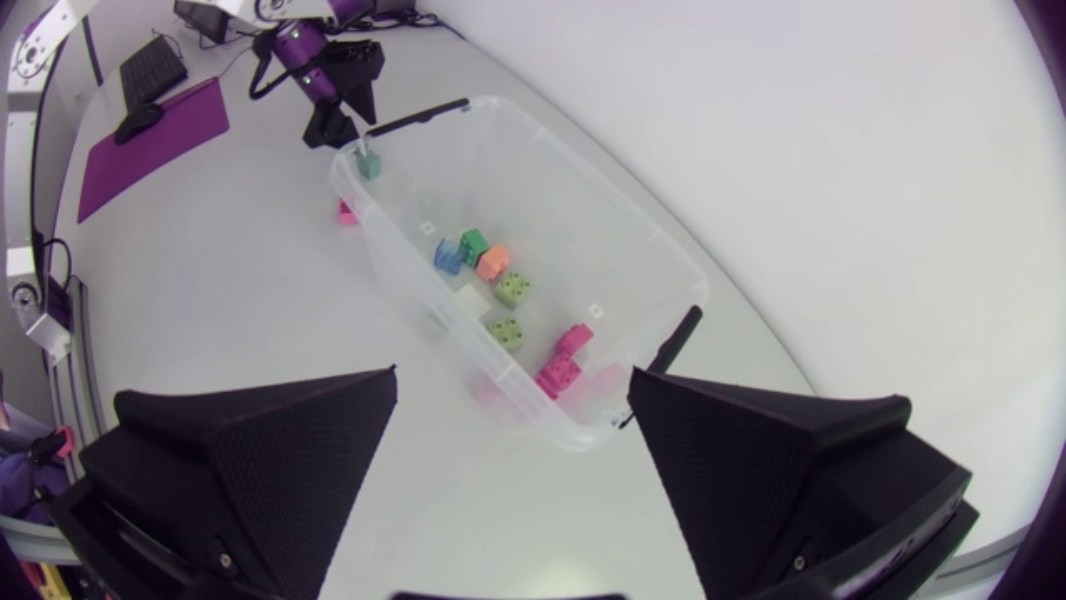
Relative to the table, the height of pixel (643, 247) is 15.8cm.
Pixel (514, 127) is 16.4cm above the table.
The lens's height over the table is 37.8cm.
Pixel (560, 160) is 16.7cm above the table.
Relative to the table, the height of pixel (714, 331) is 0.0cm.
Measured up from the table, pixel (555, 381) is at 2.3cm.
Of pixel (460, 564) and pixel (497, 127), pixel (497, 127) is higher.
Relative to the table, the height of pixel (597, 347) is 1.9cm.
